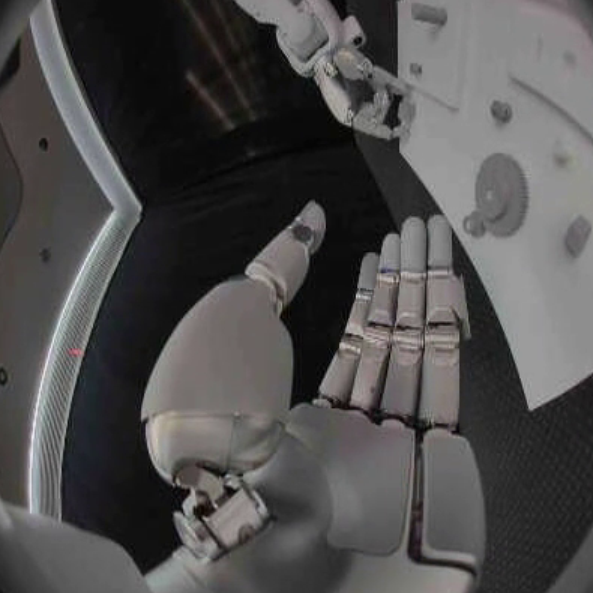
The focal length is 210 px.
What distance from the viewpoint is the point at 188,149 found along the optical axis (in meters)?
1.238

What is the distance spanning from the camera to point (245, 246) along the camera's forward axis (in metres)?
1.081

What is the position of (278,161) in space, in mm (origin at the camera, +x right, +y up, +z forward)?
(-143, 818, 1426)

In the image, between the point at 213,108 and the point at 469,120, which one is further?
the point at 213,108

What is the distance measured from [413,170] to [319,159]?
121.2 cm

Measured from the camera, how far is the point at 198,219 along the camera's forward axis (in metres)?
1.272

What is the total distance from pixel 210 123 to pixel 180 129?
0.712ft

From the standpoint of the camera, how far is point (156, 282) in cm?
108.4

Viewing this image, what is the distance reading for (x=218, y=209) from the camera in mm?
1282

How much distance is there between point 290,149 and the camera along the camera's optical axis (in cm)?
140.4

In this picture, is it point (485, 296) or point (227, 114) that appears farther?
point (227, 114)

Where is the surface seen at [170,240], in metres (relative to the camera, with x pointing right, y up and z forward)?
(-0.862, 0.296, 1.234)

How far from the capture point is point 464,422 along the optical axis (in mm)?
217

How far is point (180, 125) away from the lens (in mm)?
1080

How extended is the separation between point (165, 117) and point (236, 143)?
53.1cm

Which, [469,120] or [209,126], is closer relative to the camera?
[469,120]

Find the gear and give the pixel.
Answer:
(503, 197)

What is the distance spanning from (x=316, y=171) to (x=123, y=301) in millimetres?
1469
